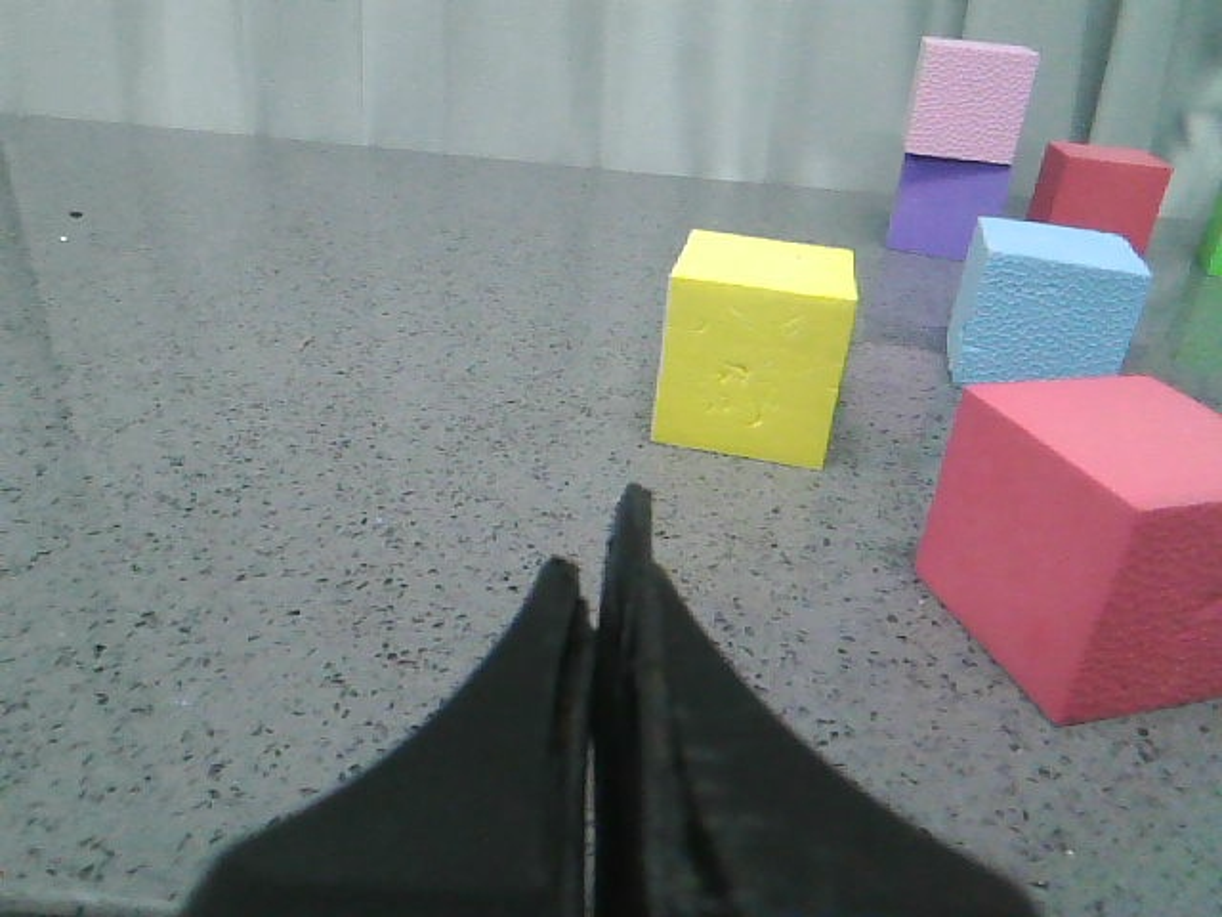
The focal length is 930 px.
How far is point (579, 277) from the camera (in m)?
0.487
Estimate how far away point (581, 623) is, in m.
0.113
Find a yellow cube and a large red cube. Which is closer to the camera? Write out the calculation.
Yellow cube: pixel (755, 344), depth ≈ 30.5 cm
Large red cube: pixel (1087, 541), depth ≈ 20.7 cm
Compare the depths: 20.7 < 30.5
Closer: large red cube
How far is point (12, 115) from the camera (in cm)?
73.5
